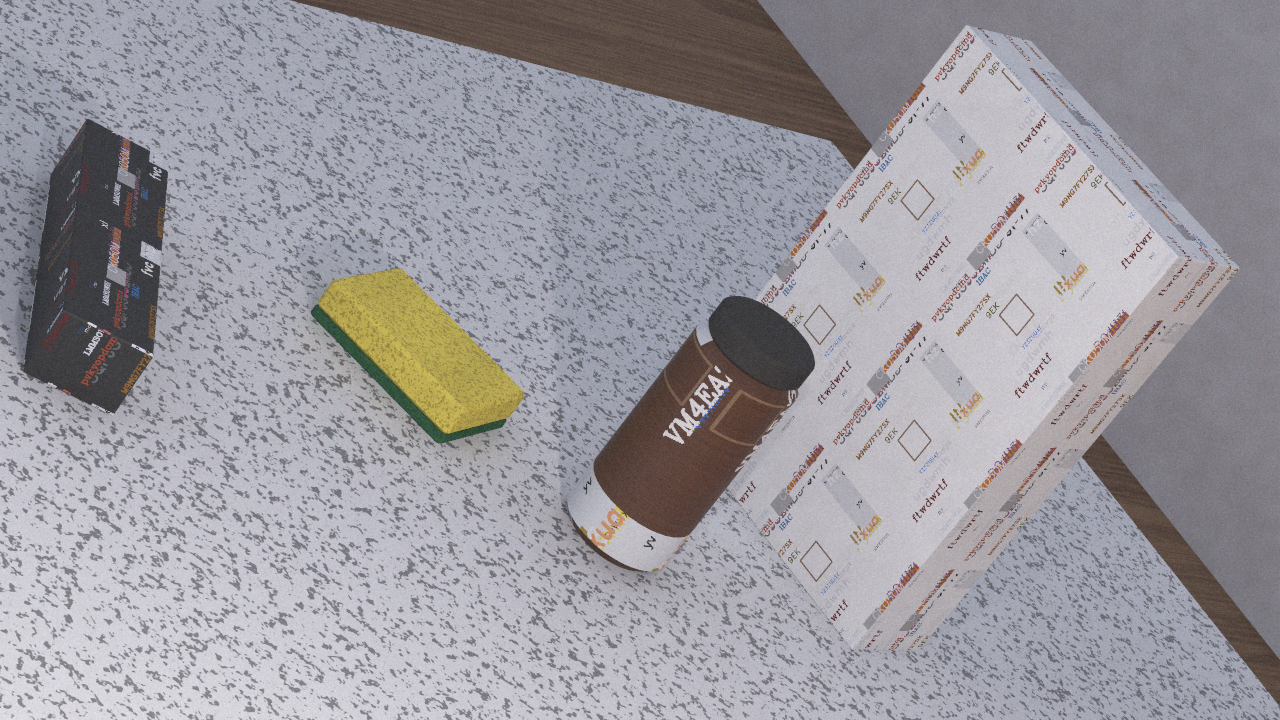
> What's farther from the viewpoint: the sponge @ [418, 354] or the spot at [437, 131]?
the spot at [437, 131]
> Tell me the distance from the camera to the box @ [965, 336]. Say it as you would aloud.
six feet
> distance from camera to the jar @ [690, 434]? Say it as you would aloud.
six feet
